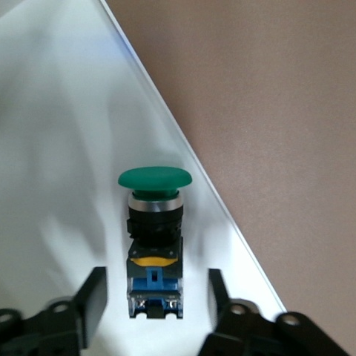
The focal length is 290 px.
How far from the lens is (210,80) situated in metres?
0.234

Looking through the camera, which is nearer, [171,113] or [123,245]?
[123,245]

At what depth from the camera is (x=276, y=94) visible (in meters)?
0.234

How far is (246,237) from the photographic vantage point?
26.0cm

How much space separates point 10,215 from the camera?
21.1 centimetres

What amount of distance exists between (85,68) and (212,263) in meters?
0.160

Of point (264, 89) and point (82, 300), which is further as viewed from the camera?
point (264, 89)

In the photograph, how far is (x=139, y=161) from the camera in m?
0.202

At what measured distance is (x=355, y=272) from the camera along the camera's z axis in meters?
0.263

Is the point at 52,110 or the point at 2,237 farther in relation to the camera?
the point at 2,237

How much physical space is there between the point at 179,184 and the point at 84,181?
0.080m

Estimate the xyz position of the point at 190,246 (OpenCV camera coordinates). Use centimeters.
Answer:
(0.9, 4.9, 20.3)

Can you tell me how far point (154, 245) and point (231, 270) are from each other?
74 mm

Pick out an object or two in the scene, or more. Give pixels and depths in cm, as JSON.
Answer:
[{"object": "button", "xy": [154, 237], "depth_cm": 16.4}]

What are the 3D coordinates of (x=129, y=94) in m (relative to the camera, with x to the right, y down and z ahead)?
(-0.032, -0.057, 0.194)

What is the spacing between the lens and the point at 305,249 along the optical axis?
0.260 metres

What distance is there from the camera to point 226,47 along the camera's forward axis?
22.8 centimetres

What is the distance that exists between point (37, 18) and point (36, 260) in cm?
17.0
